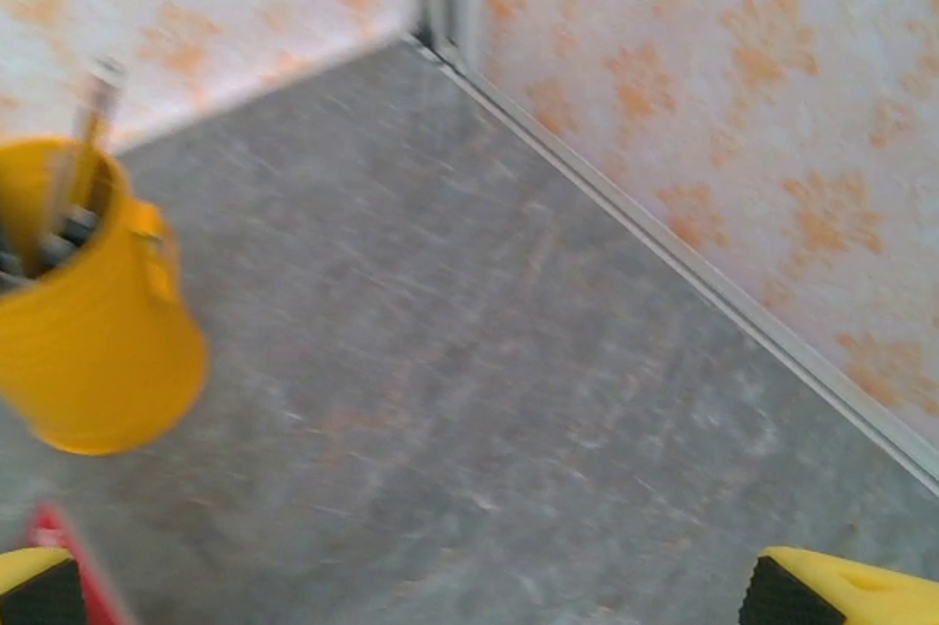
- left or right from the gripper to the yellow metal pencil bucket at (94, 349): left
- the yellow metal pencil bucket at (94, 349) ahead of fingertips along the approach axis (cm): 17
